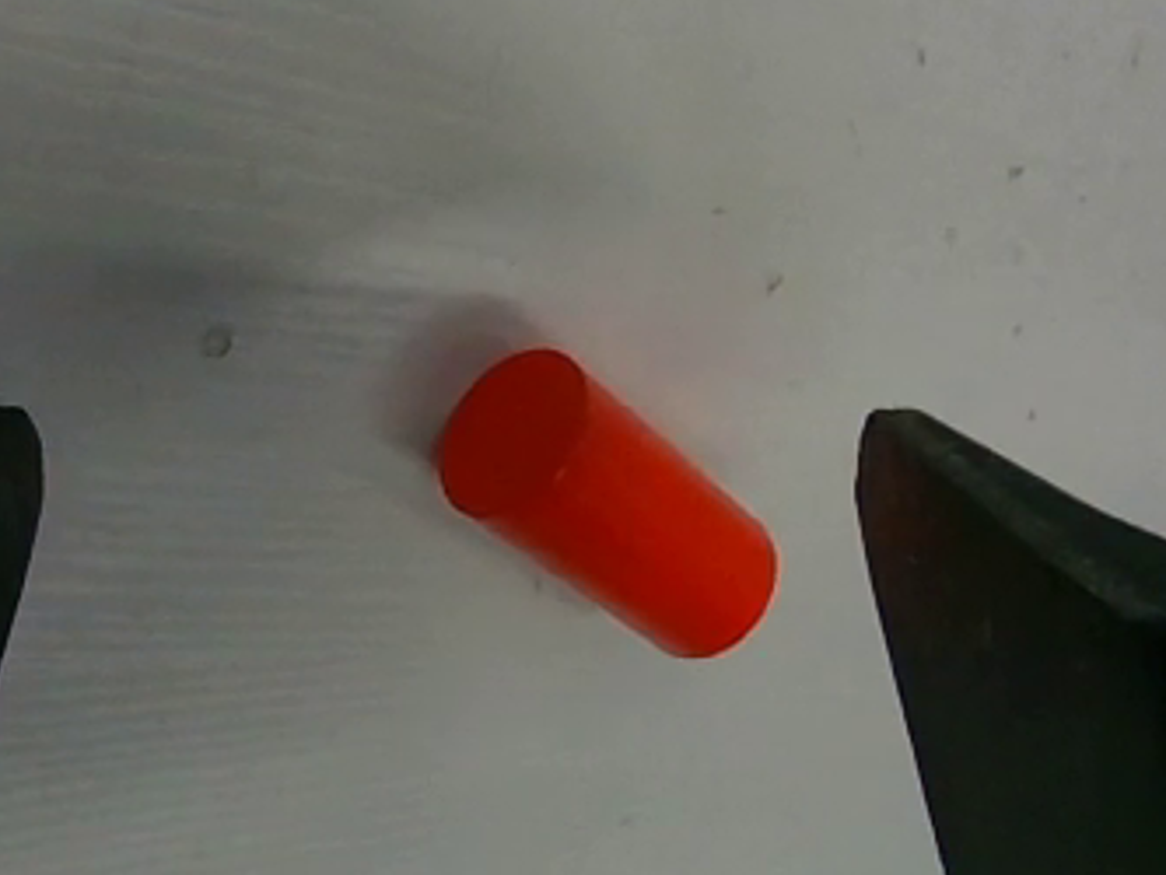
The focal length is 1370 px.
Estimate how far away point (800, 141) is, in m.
0.195
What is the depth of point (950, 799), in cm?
12.1
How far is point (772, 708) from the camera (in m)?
0.241
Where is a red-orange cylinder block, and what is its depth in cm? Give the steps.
Location: (544, 456)
Edge pixels: (554, 573), (667, 443)
Size in the image = √((667 − 554)² + (573 − 443)²) = 172 px
Actual size ≈ 2.3 cm
Distance = focal length × actual size / size in the image = 1370 × 2.3 / 172 = 18.3 cm
